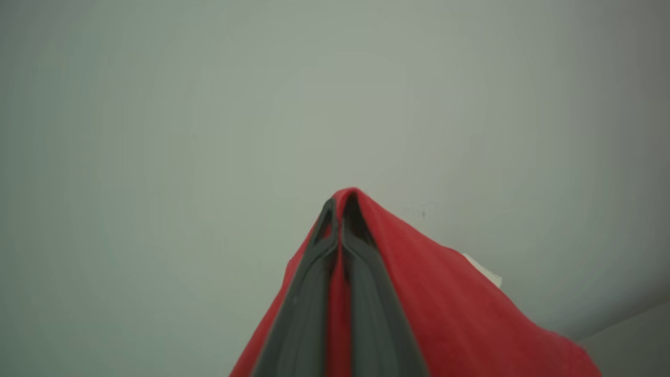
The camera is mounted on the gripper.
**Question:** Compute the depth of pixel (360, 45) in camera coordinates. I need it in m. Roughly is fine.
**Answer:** 0.41 m

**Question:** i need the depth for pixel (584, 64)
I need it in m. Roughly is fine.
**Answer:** 0.44 m

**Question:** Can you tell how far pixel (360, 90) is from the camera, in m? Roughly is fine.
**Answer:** 0.42 m

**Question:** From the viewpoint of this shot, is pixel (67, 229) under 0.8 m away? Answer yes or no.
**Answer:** yes

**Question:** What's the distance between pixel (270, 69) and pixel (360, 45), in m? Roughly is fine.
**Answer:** 0.15 m

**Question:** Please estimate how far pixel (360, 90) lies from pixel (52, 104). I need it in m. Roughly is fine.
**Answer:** 0.49 m

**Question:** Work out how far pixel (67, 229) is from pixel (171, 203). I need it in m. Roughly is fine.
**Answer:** 0.17 m

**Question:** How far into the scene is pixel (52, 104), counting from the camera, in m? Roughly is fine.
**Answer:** 0.38 m

